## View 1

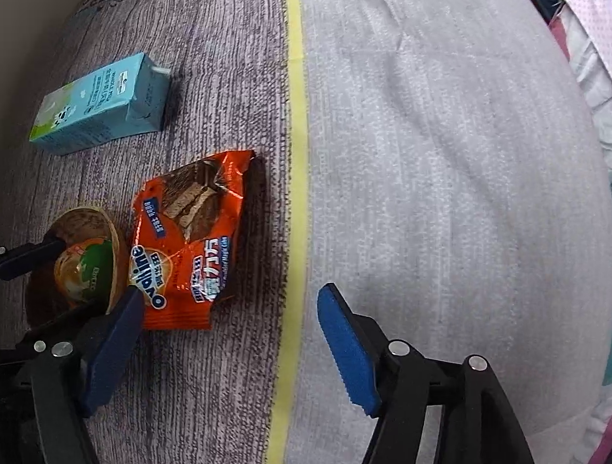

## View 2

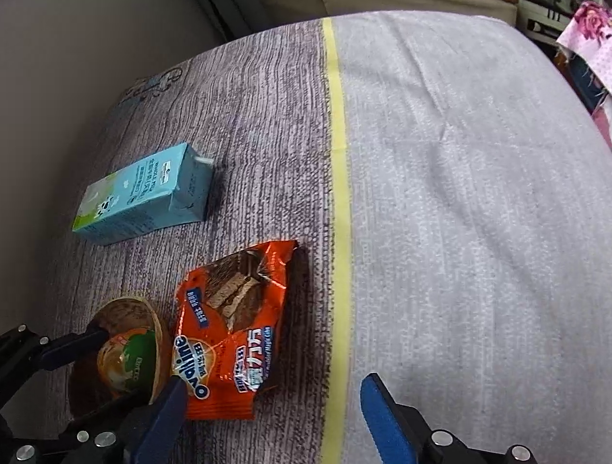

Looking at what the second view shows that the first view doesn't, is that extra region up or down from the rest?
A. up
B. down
A. up

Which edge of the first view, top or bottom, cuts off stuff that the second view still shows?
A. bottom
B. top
B. top

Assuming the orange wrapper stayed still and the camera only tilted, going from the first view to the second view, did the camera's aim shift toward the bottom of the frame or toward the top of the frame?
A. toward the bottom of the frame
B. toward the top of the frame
B. toward the top of the frame

